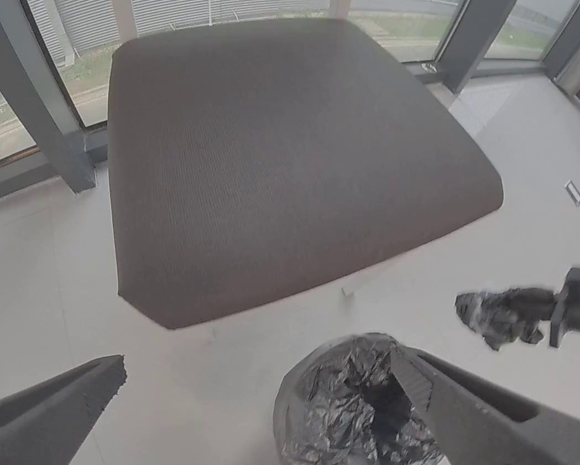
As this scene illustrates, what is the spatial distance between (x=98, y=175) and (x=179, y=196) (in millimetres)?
643

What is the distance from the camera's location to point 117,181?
20.0cm

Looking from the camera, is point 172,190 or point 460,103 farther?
point 460,103

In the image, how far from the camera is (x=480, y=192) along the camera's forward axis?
25.6 cm

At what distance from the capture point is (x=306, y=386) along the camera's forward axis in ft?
1.107

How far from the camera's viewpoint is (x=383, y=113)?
278 mm

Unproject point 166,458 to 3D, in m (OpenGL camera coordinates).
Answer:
(-0.217, -0.437, -0.432)

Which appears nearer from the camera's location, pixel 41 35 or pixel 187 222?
pixel 187 222

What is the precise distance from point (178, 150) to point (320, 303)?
19.60 inches

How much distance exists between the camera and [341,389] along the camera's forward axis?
0.349m

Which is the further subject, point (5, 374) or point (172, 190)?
point (5, 374)

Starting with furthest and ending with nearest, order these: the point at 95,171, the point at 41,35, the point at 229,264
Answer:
the point at 95,171, the point at 41,35, the point at 229,264

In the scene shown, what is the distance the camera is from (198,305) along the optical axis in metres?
0.177

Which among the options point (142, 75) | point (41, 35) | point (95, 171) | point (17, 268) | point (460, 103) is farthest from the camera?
point (460, 103)

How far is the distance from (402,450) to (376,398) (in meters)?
0.084

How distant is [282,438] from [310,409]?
52mm

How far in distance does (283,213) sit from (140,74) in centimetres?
22.9

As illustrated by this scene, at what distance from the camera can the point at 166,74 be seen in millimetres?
264

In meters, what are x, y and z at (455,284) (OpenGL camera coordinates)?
(0.440, -0.139, -0.716)

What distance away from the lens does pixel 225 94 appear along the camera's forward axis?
10.16 inches

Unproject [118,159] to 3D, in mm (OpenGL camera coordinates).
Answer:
(-142, 60, -207)

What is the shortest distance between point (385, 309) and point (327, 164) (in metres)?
0.517

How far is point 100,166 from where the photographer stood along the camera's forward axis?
67.5cm
